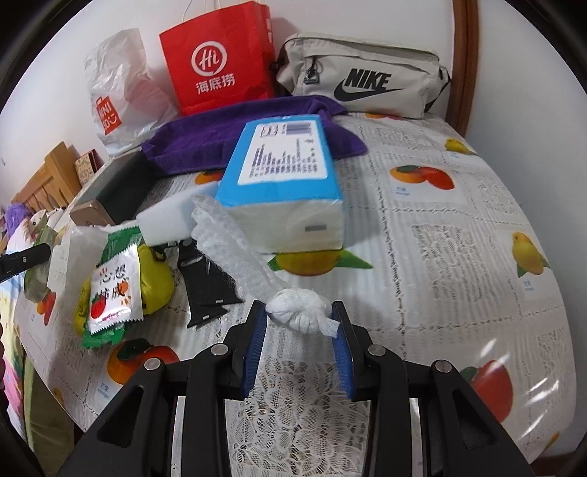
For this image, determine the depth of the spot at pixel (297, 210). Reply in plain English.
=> The spot at pixel (297, 210) is at a depth of 0.144 m.
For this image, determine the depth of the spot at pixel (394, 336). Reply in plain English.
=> The camera sees the spot at pixel (394, 336) at a depth of 0.129 m.
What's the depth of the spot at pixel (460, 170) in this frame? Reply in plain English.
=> Relative to the camera, the spot at pixel (460, 170) sits at a depth of 0.246 m.
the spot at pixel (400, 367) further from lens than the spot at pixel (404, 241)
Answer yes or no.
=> No
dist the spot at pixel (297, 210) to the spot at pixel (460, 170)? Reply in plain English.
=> The actual distance between the spot at pixel (297, 210) and the spot at pixel (460, 170) is close to 0.267 m.
